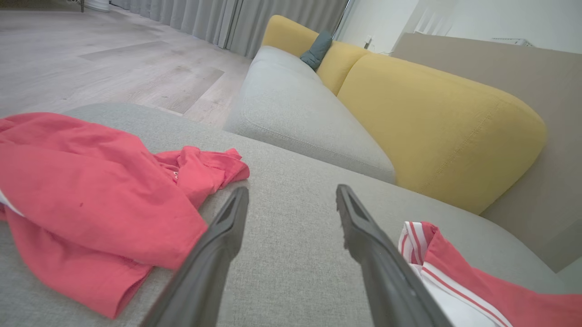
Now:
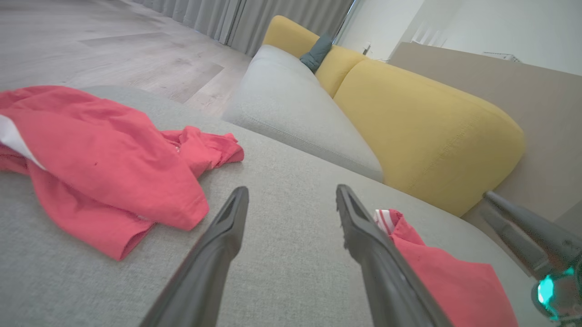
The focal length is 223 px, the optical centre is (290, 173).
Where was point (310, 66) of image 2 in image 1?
[311, 64]
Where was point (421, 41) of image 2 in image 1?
[424, 30]
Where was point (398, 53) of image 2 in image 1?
[401, 45]
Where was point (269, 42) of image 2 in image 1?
[268, 43]
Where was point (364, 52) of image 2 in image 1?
[366, 45]
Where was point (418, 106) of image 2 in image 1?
[429, 100]
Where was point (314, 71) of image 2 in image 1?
[316, 70]
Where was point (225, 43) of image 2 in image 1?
[224, 47]
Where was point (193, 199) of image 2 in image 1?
[195, 235]
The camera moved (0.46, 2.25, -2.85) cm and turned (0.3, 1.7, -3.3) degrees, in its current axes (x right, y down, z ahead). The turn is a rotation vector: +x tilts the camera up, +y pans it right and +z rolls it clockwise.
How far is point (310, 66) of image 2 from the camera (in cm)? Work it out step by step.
Same point in image 1: (311, 64)
Lens distortion: small
Without the rotation = (311, 64) rotated by (-0.3, -1.7, 3.3) degrees = (310, 67)
Parallax in y = 67 − 66 = 1 px, too small to triangulate
Depth by eye ≈ 230.3 cm
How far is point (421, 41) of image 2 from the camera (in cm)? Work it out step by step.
Same point in image 1: (424, 30)
Lens distortion: small
Without the rotation = (424, 30) rotated by (-0.3, -1.7, 3.3) degrees = (422, 42)
Parallax in x = 422 − 421 = 1 px, too small to triangulate
Depth by eye ≈ 167.4 cm
